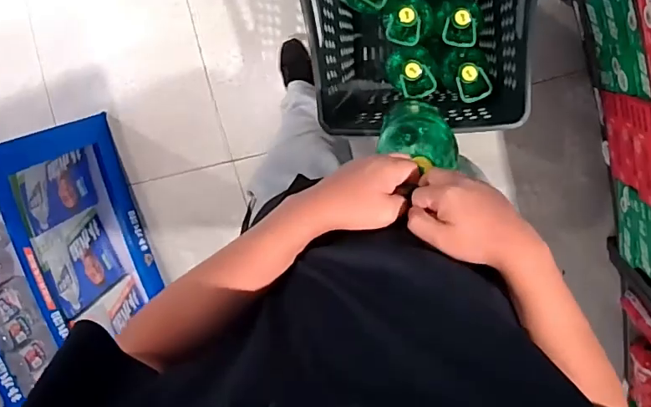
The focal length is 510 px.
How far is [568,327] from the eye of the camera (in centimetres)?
40.9

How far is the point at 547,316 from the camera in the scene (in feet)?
1.34

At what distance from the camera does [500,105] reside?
3.012ft

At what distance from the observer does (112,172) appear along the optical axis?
4.859 feet

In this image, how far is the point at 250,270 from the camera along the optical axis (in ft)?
1.51

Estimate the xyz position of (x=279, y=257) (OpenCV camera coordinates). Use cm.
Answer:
(-4.1, 5.0, 46.9)

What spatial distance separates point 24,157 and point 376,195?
3.428ft

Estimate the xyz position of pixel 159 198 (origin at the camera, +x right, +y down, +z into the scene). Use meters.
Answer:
(-0.510, -0.002, 1.528)

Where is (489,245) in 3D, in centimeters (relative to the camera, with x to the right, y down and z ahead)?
(14.3, 4.0, 43.4)

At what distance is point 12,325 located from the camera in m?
0.97

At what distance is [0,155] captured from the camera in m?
1.05

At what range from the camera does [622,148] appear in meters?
1.07

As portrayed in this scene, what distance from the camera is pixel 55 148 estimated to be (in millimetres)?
1269

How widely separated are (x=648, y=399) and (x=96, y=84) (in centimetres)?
196.8

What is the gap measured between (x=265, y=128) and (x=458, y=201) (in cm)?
100.2
